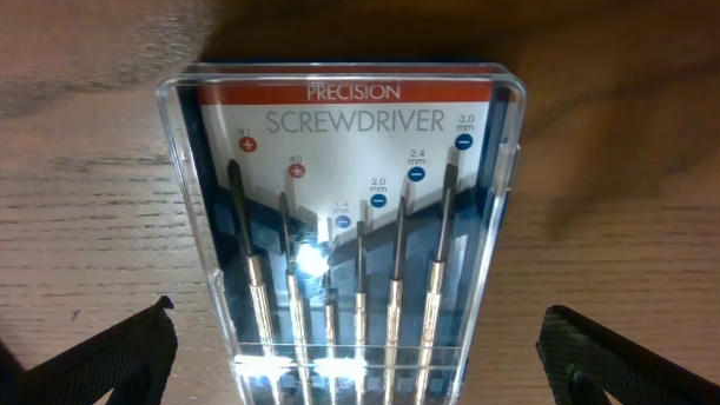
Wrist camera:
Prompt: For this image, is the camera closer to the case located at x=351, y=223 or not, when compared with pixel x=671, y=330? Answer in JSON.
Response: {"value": true}

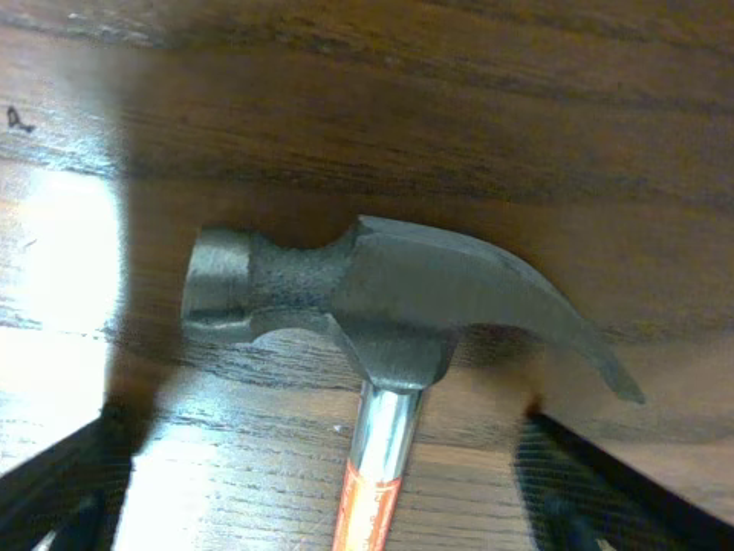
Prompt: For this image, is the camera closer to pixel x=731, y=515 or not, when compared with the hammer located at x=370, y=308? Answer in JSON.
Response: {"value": false}

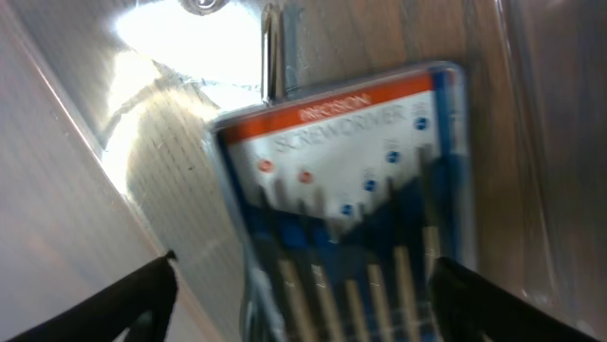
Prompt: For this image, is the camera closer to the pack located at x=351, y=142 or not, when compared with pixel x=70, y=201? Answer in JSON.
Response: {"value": true}

